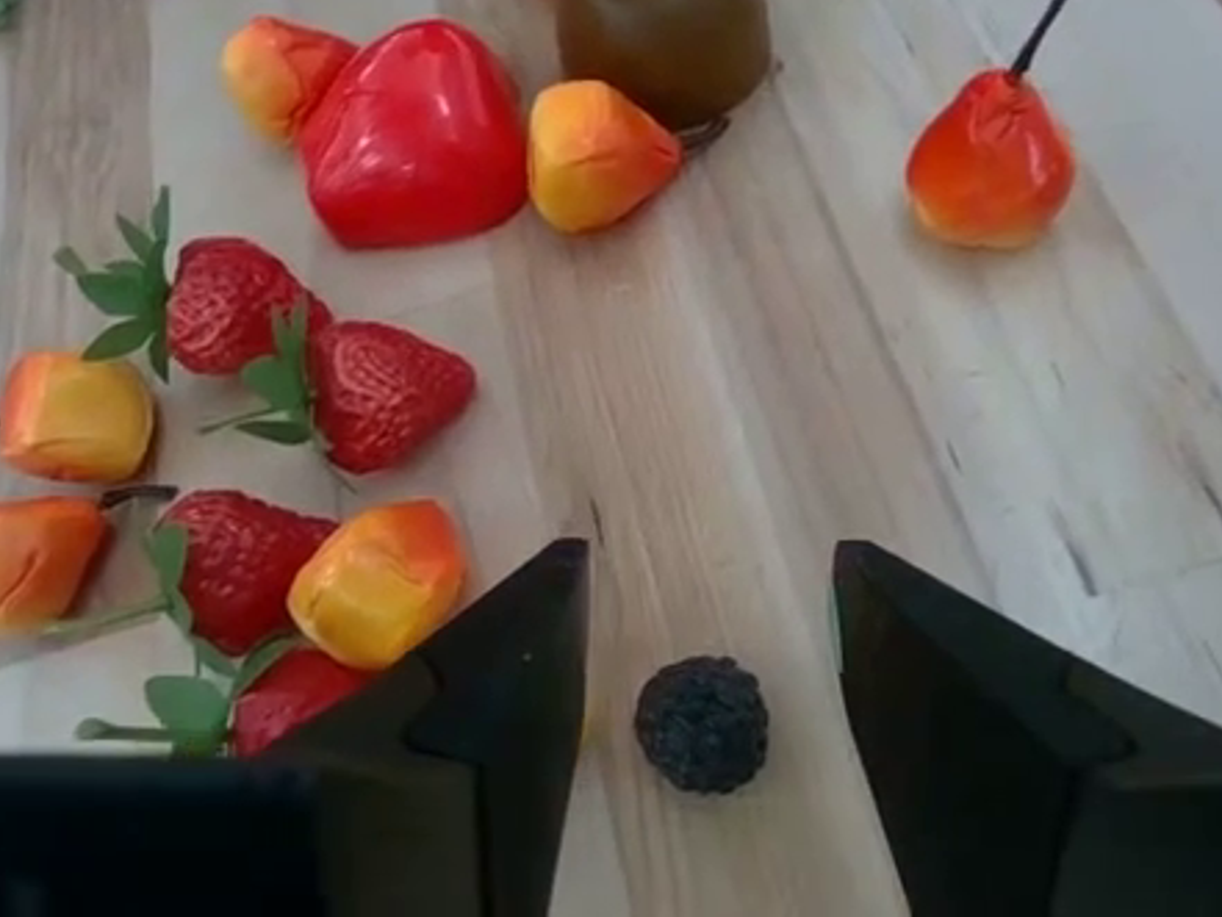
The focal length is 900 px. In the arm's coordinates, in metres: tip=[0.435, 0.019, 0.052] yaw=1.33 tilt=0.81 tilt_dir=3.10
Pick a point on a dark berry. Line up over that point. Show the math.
Dark berry: at (705, 724)
Going straight down, the gripper lands at: (754, 663)
Gap right in the image ≈ -0.007 m
Gap up in the image ≈ -0.013 m
Image right, in the arm's axes = (cos(yaw), sin(yaw)) = (cos(1.33), sin(1.33)) = (0.238, 0.971)
Image up, in the arm's axes = (-sin(yaw), cos(yaw)) = (-0.971, 0.238)
Move = gap right × image right + gap up × image up = -0.007 × (0.238, 0.971) + (-0.013) × (-0.971, 0.238) = (0.011, -0.010) m
Goal = tip + move = (0.435, 0.019) + (0.011, -0.010) = (0.446, 0.009) m
Distance to move = √(0.011² + (-0.010)²) = 0.015 m
Already lined up (within 0.02 m)? 0.015 < 0.02, so yes
